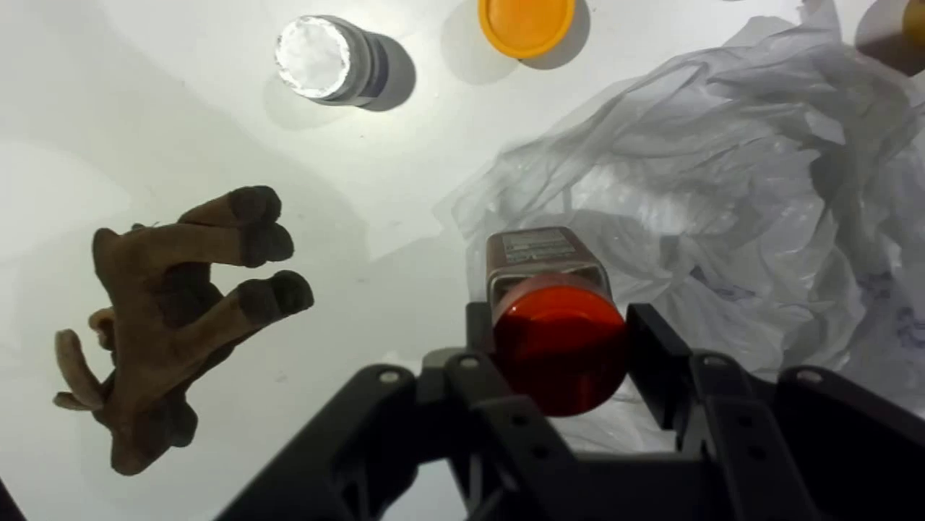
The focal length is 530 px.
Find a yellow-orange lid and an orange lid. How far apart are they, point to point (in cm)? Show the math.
Yellow-orange lid: pixel (525, 24), depth: about 28.5 cm
Orange lid: pixel (560, 326), depth: about 15.8 cm
Offset in the image plane: about 14.8 cm
Depth offset = 28.5 - 15.8 = 12.7 cm
Total distance = sqrt(offset in the image plane^2 + depth offset^2) = sqrt(14.8^2 + 12.7^2) = 19.5 cm
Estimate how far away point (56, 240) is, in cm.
40.4
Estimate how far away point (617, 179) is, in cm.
34.5
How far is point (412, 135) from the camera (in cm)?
35.8
